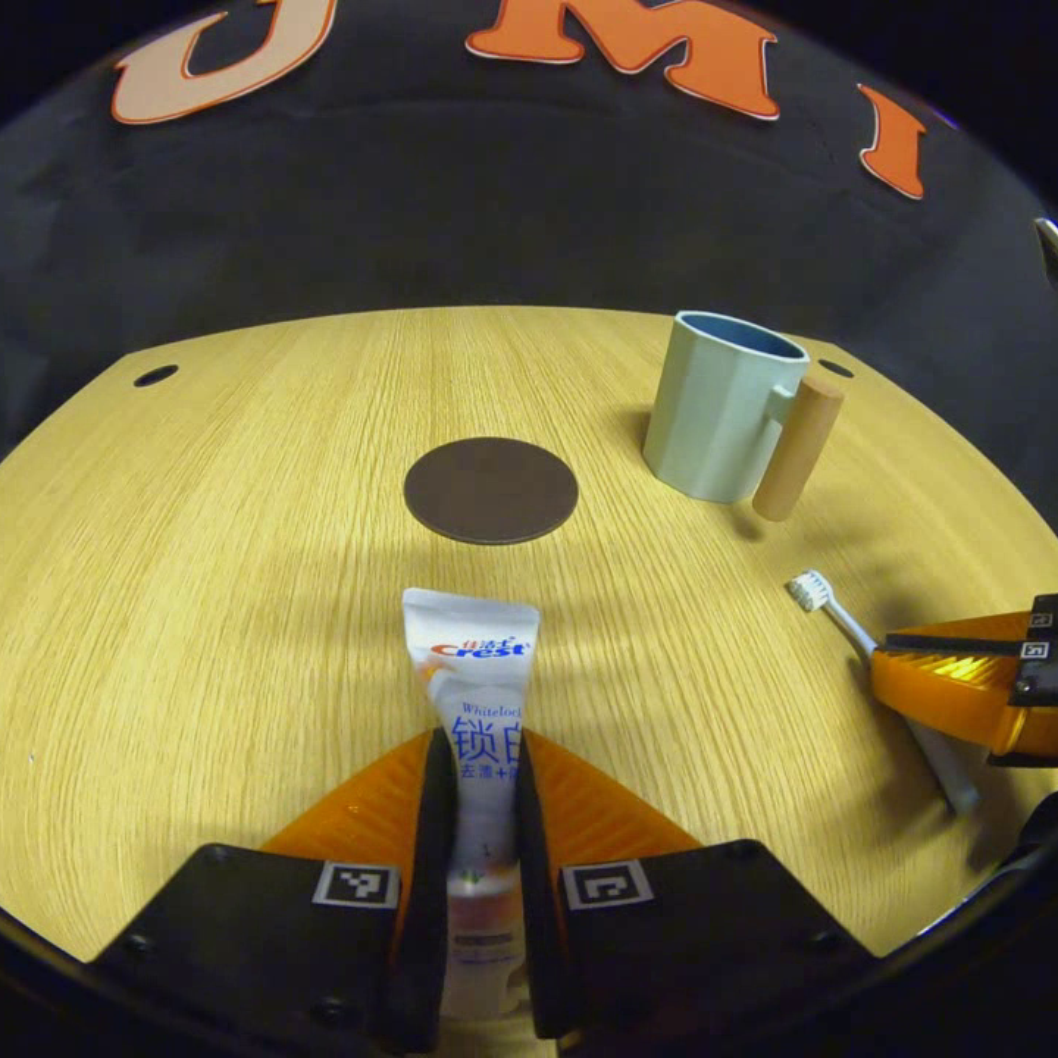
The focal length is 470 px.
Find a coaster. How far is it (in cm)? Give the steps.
Position in the image: (491, 491)
Edges: (403, 491), (578, 491)
Span in pixels = 578 - 403 = 175 px
Actual span ~ 8.8 cm
Distance from the camera = focal length * actual span / span in pixels = 470 * 8.8 / 175 = 23.6 cm
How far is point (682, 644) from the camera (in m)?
0.170
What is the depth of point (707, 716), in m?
0.147
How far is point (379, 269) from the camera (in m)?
0.408
